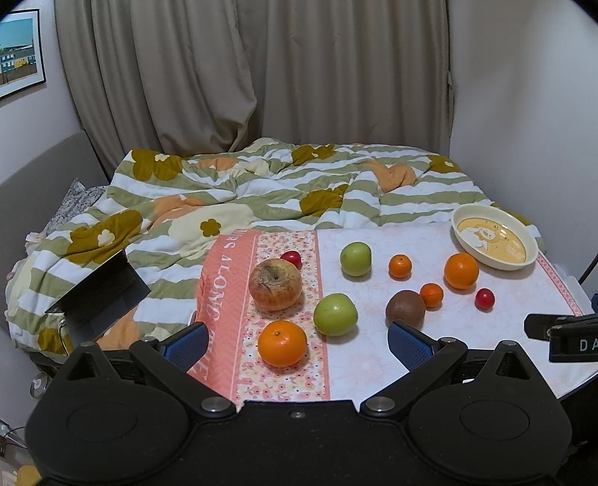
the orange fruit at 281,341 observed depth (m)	0.309
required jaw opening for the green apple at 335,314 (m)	0.053
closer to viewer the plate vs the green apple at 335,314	green apple
